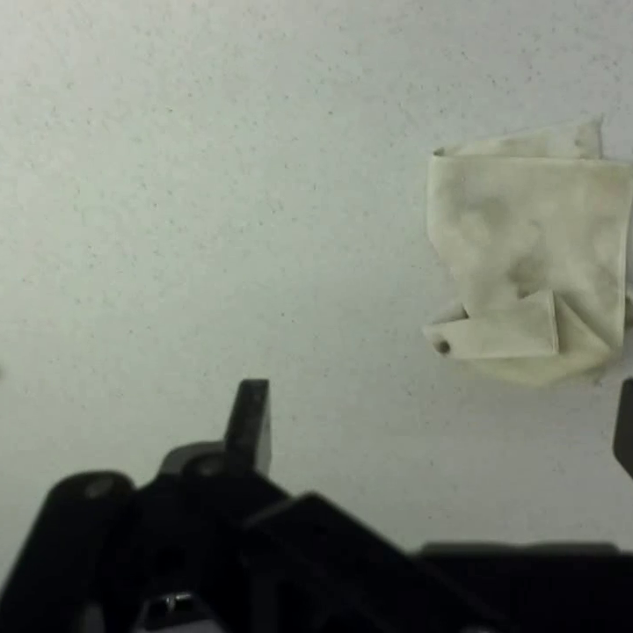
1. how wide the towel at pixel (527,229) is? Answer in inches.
5.6 in
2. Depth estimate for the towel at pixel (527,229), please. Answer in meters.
0.494 m
